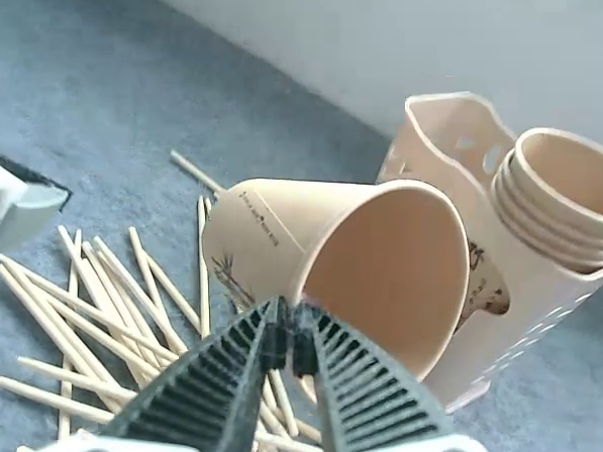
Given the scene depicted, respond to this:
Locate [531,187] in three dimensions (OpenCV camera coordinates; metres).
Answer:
(0.107, -0.018, 0.209)

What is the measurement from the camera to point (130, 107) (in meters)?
0.472

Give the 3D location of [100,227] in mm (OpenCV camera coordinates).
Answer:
(-156, 1, 361)

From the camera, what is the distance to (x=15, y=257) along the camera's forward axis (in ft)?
1.073

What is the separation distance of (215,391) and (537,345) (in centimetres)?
37.5

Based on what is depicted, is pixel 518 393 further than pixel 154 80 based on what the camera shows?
No

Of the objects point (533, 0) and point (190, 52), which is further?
point (190, 52)

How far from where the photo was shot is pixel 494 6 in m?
0.424

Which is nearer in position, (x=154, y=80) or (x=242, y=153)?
(x=242, y=153)

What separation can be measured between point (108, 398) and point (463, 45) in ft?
1.438

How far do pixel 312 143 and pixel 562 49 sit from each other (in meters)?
0.257

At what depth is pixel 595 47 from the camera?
392mm

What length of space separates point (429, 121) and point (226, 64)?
13.86 inches

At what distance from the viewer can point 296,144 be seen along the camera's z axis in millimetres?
499

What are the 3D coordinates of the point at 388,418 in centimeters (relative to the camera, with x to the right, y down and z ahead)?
(1.6, 3.4, 8.1)

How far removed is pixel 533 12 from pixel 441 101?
19.8cm

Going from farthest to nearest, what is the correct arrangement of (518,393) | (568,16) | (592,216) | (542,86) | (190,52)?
1. (190,52)
2. (542,86)
3. (568,16)
4. (518,393)
5. (592,216)

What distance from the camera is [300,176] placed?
1.524 ft

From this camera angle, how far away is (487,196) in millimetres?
234

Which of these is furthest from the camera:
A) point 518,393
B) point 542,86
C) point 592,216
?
point 542,86

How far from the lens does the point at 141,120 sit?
462 mm

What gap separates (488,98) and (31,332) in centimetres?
45.0

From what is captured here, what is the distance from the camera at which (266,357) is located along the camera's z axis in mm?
109
